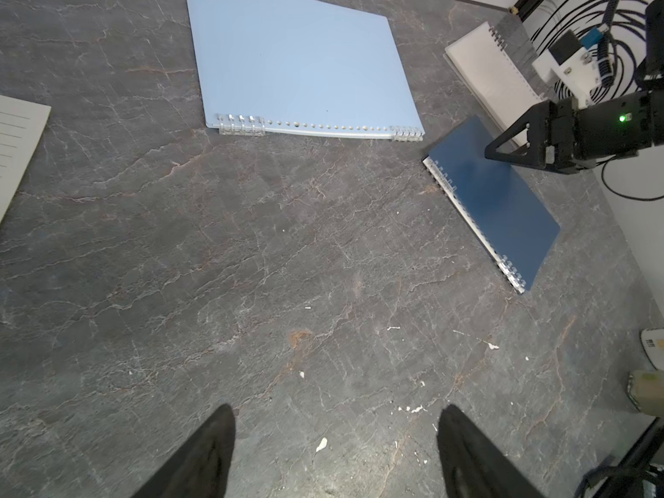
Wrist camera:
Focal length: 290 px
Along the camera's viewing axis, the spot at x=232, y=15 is 32.0 cm out.
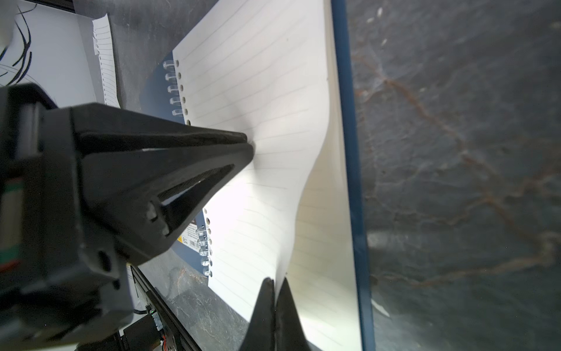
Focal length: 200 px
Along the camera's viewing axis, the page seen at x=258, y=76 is 11.1 cm out.
